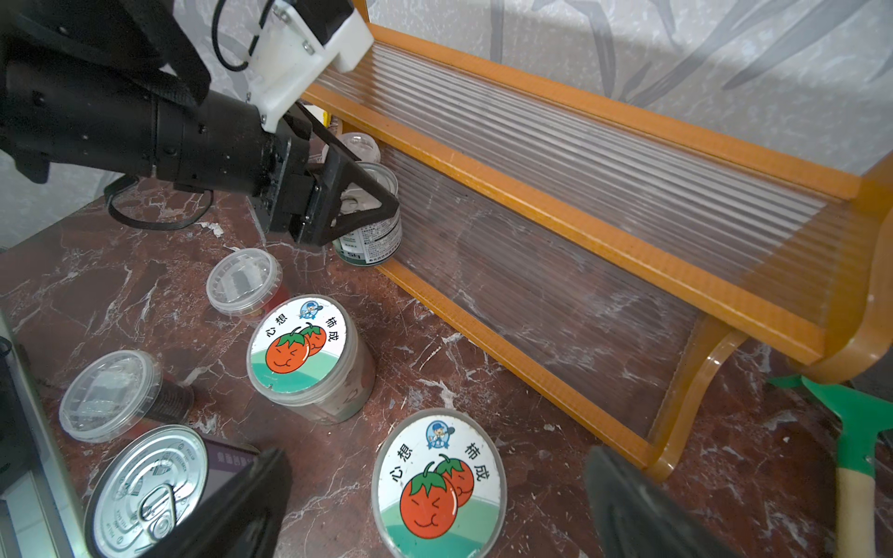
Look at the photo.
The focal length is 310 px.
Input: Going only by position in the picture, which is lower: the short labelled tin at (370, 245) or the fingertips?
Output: The fingertips
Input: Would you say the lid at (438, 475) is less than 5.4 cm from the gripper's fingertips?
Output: No
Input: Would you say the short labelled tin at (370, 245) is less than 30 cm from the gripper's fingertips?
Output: Yes
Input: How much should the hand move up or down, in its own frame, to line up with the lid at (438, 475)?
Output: Down by 10.1 cm
